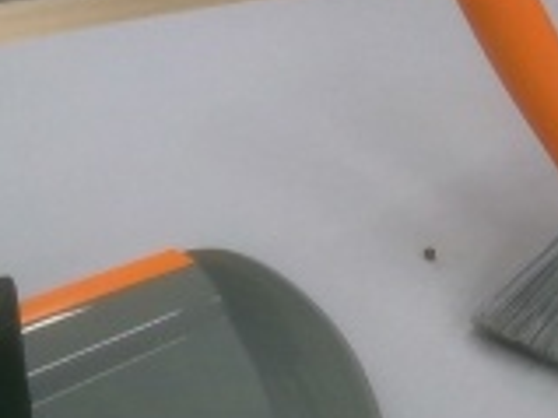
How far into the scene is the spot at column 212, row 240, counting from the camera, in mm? 286
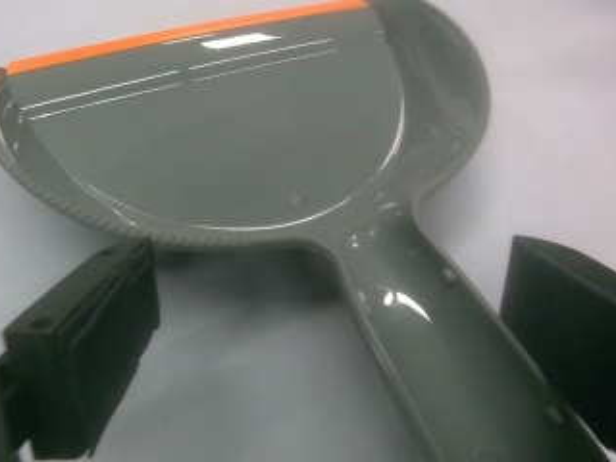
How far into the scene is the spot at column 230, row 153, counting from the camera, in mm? 161
